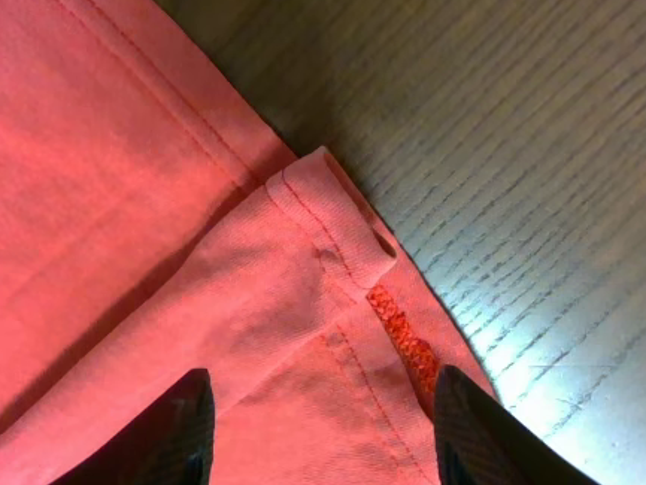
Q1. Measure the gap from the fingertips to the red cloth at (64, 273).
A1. 101 mm away.

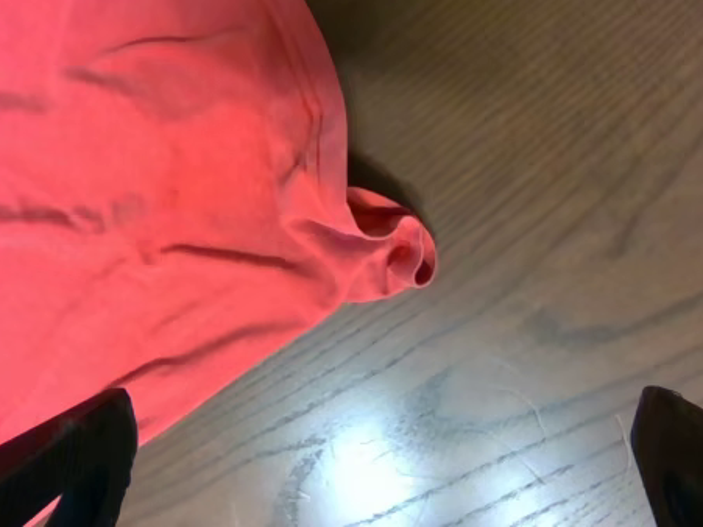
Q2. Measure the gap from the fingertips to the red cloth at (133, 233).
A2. 199 mm away.

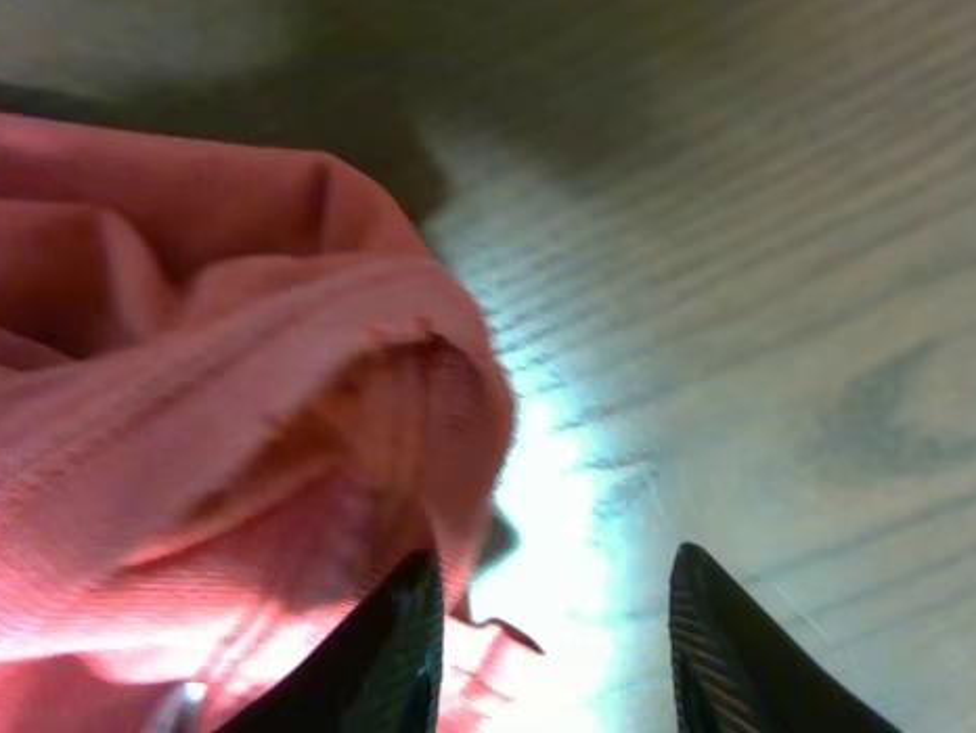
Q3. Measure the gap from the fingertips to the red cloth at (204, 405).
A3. 60 mm away.

